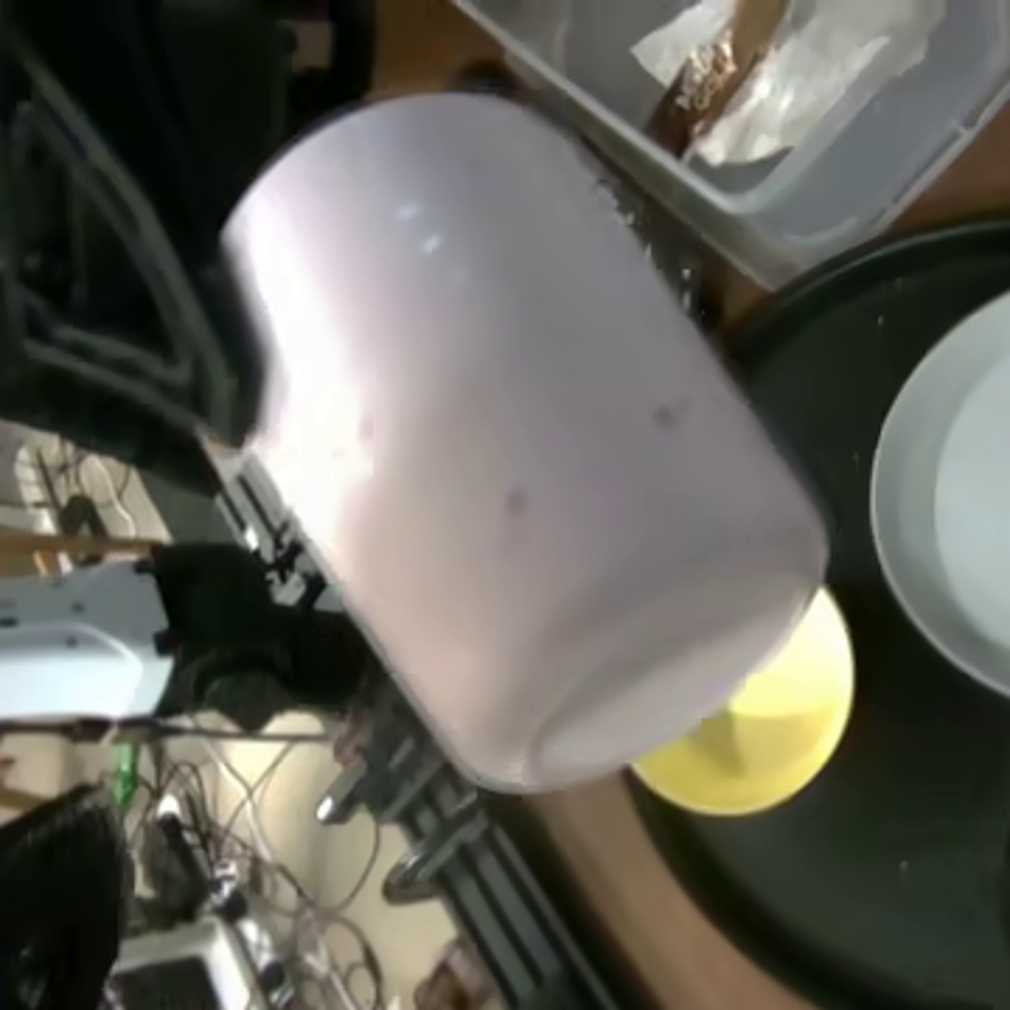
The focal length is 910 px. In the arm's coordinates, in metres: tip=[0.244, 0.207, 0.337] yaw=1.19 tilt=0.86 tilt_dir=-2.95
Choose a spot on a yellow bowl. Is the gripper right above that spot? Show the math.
Yellow bowl: at (739, 767)
Where the gripper would land: (1008, 774)
Error right in the picture ≈ -0.114 m
Error up in the picture ≈ 0.002 m
Picture right, in the arm's axes = (cos(yaw), sin(yaw)) = (cos(1.19), sin(1.19)) = (0.372, 0.928)
Picture up, in the arm's axes = (-sin(yaw), cos(yaw)) = (-0.928, 0.372)
Move = error right * picture right + error up * picture up = -0.114 * (0.372, 0.928) + 0.002 * (-0.928, 0.372) = (-0.044, -0.105) m
Target = tip + move = (0.244, 0.207) + (-0.044, -0.105) = (0.200, 0.102) m
Distance to move = sqrt((-0.044)^2 + (-0.105)^2) = 0.114 m
Lined up (within 0.02 m)? 0.114 >= 0.02, so no
